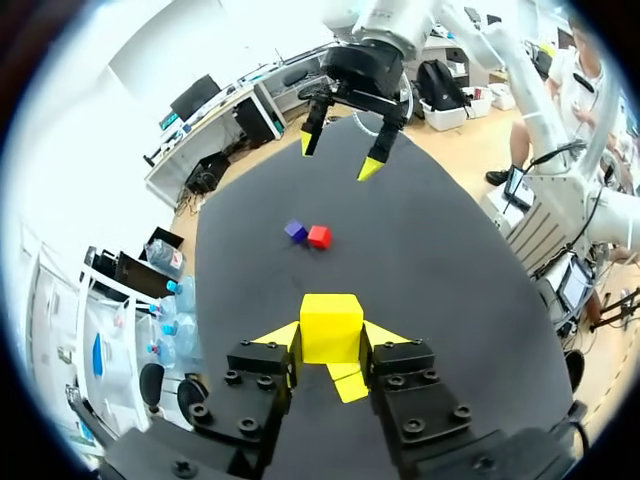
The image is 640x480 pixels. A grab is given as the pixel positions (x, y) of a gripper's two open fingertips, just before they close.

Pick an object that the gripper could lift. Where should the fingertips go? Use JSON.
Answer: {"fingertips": [[307, 256], [338, 226]]}

